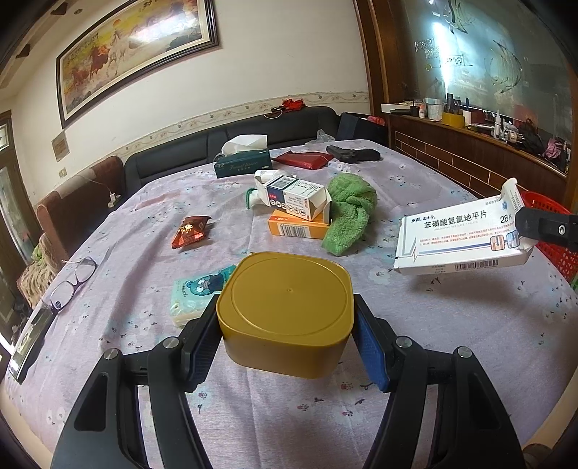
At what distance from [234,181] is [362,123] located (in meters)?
1.082

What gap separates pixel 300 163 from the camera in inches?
20.93

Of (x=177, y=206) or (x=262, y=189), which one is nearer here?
(x=262, y=189)

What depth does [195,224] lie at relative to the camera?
30.5 cm

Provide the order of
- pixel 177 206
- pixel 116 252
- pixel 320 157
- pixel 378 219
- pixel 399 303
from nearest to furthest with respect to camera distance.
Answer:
1. pixel 399 303
2. pixel 378 219
3. pixel 116 252
4. pixel 177 206
5. pixel 320 157

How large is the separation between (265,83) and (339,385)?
1885 mm

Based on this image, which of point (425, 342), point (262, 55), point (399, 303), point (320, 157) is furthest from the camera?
point (262, 55)

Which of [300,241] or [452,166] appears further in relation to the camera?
[452,166]

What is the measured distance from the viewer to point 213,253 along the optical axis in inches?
11.06

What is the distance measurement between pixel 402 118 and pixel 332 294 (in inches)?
50.92

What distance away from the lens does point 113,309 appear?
188mm

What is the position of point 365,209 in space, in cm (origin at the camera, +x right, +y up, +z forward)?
(9.3, 3.7, 25.6)

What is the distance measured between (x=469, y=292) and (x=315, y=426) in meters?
0.187

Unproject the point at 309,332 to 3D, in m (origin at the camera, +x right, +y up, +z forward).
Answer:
(0.009, -0.038, 0.084)

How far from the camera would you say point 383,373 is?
0.207 feet

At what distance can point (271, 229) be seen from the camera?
0.293m

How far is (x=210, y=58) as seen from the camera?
1249mm

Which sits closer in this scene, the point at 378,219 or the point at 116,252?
the point at 378,219

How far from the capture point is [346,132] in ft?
4.231

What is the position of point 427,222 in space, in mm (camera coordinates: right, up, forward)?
(116, 14, 158)

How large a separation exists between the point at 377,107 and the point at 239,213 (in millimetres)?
1515

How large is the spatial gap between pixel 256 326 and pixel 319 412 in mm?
89

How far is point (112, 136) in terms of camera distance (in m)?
1.436
